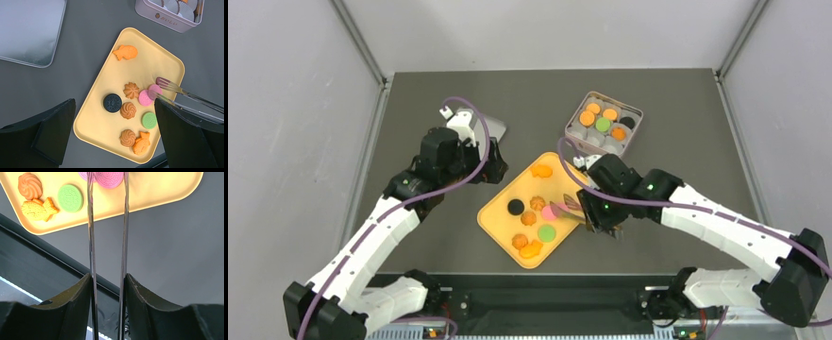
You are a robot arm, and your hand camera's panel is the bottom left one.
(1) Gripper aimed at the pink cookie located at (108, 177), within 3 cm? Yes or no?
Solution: No
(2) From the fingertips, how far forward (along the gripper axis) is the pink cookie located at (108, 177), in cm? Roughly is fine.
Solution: 14
